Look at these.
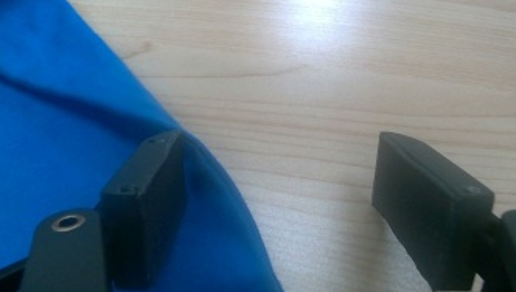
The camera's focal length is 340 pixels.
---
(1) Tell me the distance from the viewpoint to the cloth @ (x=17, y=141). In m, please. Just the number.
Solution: 0.098
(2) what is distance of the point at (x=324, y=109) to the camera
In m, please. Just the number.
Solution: 0.129
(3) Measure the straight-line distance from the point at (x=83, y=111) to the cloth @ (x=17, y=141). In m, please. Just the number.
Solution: 0.020
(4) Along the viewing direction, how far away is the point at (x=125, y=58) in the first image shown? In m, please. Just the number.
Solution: 0.137
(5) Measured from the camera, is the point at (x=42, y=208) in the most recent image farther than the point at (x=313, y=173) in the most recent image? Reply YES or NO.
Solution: NO
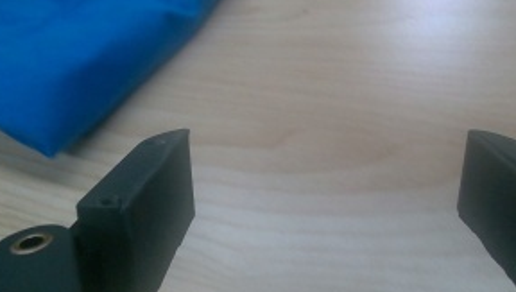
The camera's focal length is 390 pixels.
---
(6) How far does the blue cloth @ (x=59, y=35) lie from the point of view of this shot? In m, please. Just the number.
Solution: 0.228
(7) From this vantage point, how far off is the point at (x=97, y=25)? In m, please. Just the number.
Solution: 0.229
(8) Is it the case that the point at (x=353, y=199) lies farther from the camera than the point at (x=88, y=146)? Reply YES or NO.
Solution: NO
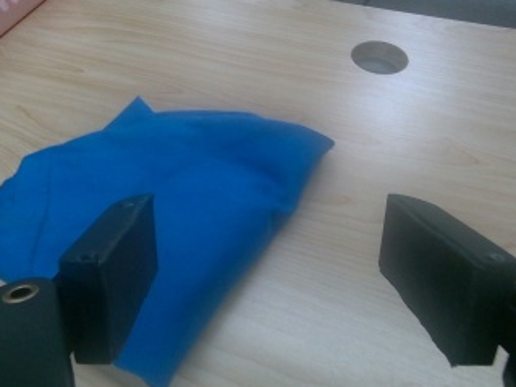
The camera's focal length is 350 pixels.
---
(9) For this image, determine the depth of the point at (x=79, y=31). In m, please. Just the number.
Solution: 0.344
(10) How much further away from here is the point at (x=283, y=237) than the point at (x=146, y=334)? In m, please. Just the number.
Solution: 0.061
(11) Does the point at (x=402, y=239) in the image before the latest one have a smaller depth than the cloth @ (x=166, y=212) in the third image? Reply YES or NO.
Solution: YES
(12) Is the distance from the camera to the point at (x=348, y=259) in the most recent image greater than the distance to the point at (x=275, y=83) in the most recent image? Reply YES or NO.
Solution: NO
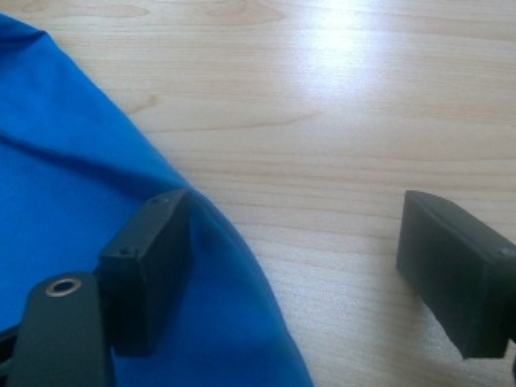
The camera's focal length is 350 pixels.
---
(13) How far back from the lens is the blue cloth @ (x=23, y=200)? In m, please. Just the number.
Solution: 0.101
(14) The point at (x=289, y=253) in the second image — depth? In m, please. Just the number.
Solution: 0.166
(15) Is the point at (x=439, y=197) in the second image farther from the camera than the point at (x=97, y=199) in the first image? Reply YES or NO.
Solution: YES
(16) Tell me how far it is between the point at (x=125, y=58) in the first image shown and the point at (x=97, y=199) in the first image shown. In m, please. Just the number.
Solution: 0.070
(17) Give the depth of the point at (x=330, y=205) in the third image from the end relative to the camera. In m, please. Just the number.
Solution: 0.174
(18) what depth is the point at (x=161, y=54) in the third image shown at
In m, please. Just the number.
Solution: 0.323
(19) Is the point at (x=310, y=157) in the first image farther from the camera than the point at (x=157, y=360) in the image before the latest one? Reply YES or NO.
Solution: NO
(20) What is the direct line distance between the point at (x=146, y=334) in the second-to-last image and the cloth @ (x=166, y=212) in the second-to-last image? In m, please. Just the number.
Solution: 0.065
